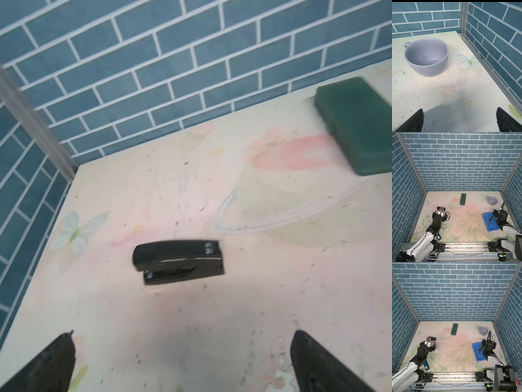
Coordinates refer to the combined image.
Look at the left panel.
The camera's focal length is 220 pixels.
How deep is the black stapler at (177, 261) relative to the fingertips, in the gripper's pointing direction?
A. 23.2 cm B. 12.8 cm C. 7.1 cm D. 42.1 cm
B
